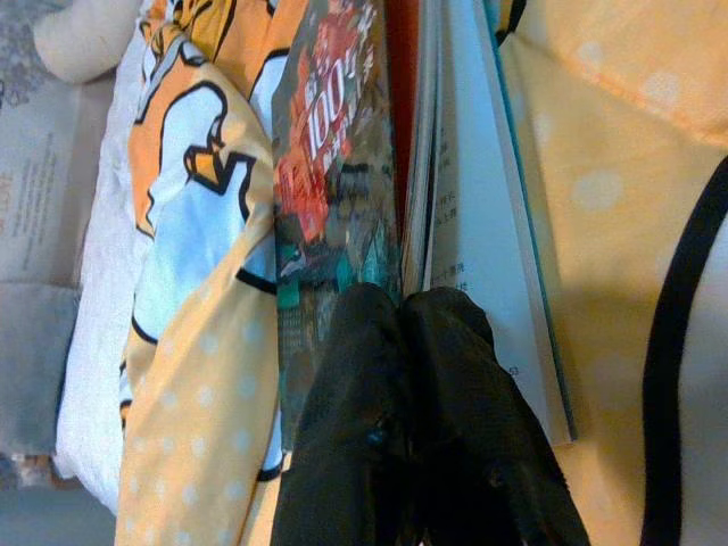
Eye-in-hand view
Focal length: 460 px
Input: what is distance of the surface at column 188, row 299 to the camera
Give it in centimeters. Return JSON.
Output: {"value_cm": 26.4}
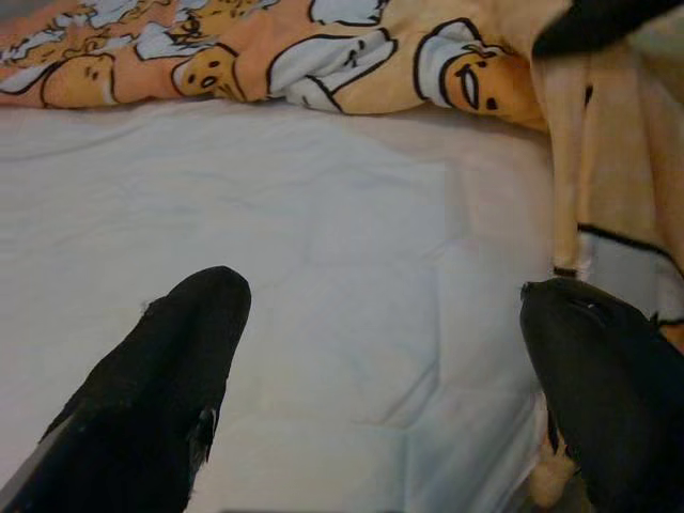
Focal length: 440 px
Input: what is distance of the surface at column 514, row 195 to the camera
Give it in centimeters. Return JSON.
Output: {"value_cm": 32.4}
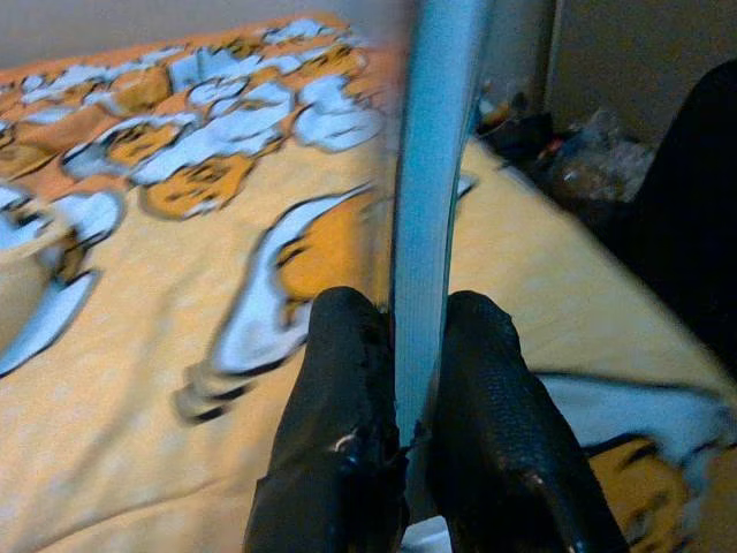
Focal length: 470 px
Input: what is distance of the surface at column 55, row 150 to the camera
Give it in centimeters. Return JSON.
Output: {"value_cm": 63.8}
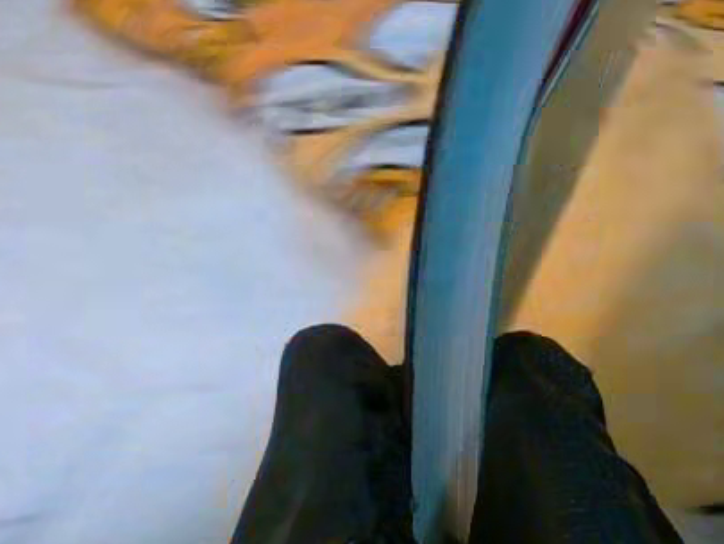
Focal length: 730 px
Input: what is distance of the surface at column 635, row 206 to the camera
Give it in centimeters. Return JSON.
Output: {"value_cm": 37.1}
